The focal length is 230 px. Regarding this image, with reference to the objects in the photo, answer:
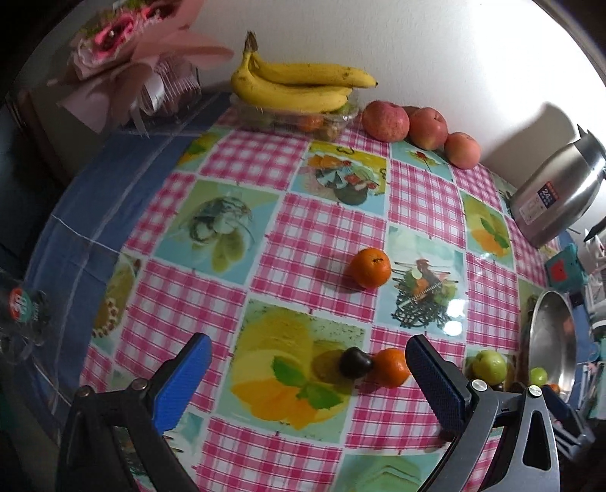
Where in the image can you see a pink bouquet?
[125, 57]

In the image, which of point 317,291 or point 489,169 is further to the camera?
point 489,169

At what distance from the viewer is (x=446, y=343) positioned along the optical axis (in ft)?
0.695

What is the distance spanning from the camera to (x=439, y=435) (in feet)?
0.556

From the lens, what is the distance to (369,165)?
0.973 feet

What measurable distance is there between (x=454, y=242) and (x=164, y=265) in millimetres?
353

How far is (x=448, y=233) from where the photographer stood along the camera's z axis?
0.267 metres

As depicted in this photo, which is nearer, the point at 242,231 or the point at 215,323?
the point at 215,323

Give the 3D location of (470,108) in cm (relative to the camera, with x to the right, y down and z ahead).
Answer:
(30.1, -29.2, 27.3)

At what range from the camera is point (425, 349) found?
0.292ft

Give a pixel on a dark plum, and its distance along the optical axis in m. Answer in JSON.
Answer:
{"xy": [353, 362], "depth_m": 0.180}

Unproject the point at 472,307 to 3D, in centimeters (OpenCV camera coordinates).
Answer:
(20.3, 5.1, 23.0)

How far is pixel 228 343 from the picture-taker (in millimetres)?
195

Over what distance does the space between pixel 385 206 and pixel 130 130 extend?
1.655 ft

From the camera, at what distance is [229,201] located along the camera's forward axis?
0.254 metres

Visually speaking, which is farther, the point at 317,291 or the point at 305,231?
the point at 305,231

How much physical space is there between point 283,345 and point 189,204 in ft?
0.642

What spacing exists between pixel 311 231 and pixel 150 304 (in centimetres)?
18.9

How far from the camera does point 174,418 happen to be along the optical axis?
2.43 inches

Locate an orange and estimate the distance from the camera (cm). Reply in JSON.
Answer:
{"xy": [391, 368], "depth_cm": 17.1}
